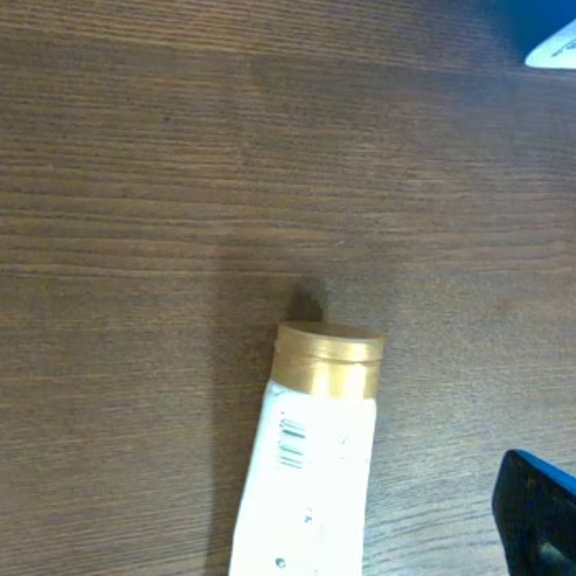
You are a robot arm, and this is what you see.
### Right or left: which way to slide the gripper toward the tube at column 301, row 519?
right

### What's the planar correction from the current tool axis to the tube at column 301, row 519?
right: 3.0 cm, down: 12.2 cm

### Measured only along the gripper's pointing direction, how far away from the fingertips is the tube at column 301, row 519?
about 9.9 cm

